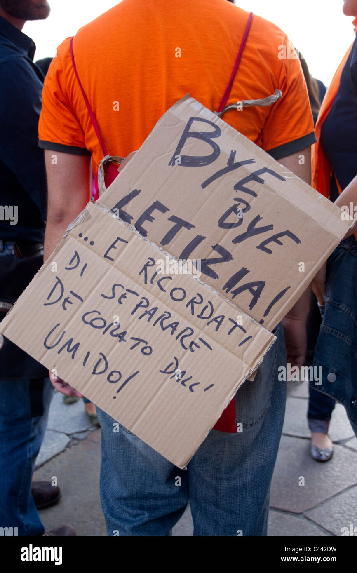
approx. length of the orange shirt sleeve seen at (289, 109): 22 cm
the orange shirt sleeve seen at (289, 109) depth from viewpoint: 127 cm
which nearer the large cardboard placard seen at (228, 210) vs the blue jeans seen at (207, 474): the large cardboard placard
the pink strap seen at (86, 100) observed depth: 125 cm
d(the pink strap seen at (86, 100), the orange shirt sleeve seen at (289, 109)): 37 cm
